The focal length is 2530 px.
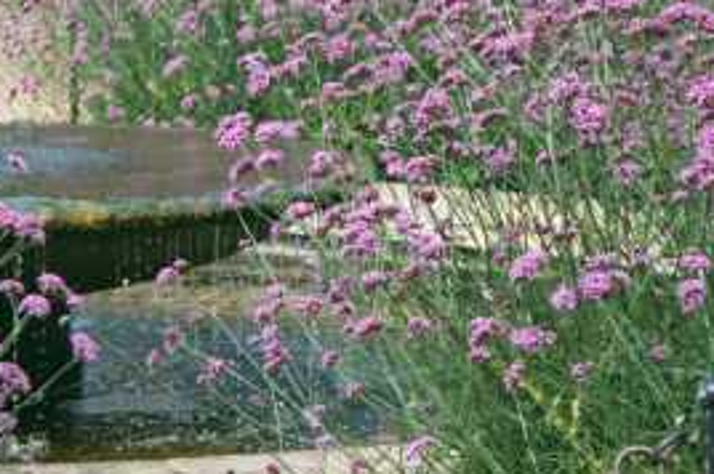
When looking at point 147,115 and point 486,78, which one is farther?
point 147,115

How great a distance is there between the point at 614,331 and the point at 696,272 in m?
0.20

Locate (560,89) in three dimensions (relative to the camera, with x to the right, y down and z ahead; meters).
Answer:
(0.42, -0.31, 5.29)

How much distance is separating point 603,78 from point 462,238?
59cm

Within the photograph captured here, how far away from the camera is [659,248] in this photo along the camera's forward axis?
5540mm

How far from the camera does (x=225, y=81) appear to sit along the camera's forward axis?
460 inches

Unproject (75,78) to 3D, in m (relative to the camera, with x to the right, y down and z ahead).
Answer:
(-1.38, -0.78, 12.42)

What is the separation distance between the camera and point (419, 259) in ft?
18.1

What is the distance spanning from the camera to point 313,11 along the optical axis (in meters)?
10.9

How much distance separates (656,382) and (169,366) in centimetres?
376

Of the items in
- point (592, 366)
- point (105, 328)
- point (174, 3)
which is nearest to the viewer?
point (592, 366)

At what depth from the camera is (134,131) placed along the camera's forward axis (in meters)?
9.34

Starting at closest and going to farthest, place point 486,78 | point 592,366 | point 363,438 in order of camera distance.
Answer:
point 592,366
point 486,78
point 363,438

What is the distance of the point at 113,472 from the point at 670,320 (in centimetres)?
170

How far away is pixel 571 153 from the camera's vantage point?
227 inches

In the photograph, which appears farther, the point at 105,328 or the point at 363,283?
the point at 105,328

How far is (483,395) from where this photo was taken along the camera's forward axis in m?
5.59

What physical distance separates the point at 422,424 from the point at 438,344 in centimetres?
26

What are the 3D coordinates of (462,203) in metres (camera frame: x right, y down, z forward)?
(0.24, -0.08, 5.93)

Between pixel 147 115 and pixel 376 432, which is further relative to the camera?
pixel 147 115

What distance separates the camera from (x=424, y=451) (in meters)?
5.62

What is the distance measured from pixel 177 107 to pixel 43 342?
4178mm

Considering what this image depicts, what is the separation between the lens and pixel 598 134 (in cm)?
524
